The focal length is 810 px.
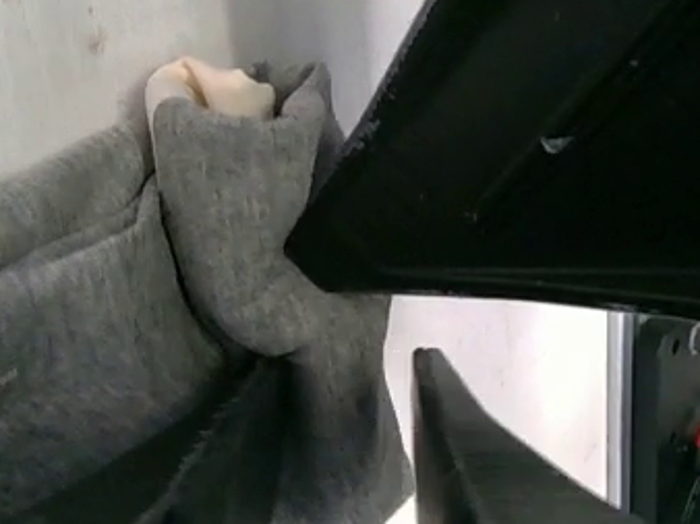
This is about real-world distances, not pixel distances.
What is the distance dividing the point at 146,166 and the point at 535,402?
160 millimetres

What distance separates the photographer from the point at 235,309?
0.129 meters

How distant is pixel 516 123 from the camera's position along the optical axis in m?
0.104

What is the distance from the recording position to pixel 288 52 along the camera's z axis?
0.497 ft

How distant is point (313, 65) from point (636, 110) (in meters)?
0.074

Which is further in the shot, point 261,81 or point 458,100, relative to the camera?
point 261,81

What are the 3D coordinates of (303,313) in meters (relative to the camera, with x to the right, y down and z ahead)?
(-0.007, 0.008, 0.132)

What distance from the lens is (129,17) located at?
0.126 meters

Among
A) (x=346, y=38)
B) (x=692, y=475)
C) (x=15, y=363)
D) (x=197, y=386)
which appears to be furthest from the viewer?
(x=692, y=475)

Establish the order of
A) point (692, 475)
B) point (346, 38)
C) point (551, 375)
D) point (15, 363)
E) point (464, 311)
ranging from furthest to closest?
point (692, 475) > point (551, 375) > point (464, 311) > point (346, 38) > point (15, 363)

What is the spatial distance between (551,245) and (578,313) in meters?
0.163

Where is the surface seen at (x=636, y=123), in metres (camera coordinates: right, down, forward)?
(0.035, -0.017, 0.096)

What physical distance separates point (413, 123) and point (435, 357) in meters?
0.044

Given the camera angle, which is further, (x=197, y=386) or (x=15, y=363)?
(x=197, y=386)

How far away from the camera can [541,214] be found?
0.354ft

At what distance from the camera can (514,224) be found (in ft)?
0.364

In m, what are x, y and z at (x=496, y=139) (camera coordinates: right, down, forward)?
(0.020, -0.016, 0.107)

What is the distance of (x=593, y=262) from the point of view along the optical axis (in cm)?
10.7

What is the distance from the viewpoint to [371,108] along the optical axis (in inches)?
4.57

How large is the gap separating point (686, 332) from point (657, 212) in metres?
0.228

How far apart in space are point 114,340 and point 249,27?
60 mm

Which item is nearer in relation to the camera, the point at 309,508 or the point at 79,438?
the point at 79,438

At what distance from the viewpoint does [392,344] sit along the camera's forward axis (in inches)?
7.54
